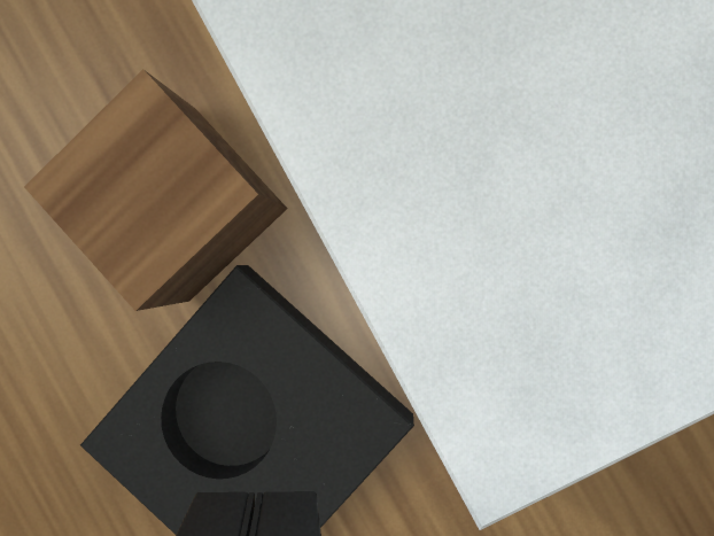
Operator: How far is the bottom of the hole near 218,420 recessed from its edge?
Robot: 0.01 m.
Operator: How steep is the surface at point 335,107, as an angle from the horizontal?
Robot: 0 degrees.
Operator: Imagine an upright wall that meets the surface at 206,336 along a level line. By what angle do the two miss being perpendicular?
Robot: 0 degrees.
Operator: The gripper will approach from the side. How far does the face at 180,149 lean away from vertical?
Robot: 90 degrees.
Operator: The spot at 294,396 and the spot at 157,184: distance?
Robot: 0.06 m.
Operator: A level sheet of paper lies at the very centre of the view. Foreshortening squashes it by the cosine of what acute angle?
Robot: 4 degrees.
